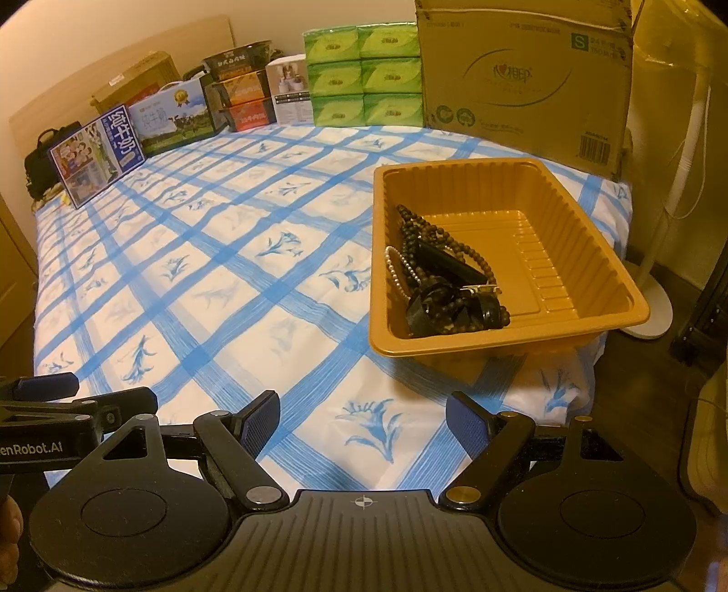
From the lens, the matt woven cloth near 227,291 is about 0.356 m away.
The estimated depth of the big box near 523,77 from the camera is 0.420 m.
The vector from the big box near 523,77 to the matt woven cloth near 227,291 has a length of 0.563 m.
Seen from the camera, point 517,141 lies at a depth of 0.516 m.
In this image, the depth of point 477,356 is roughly 0.262 m.
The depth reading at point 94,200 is 0.711 m.
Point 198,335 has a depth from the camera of 0.316 m.
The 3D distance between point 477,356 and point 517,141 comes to 0.471 m.
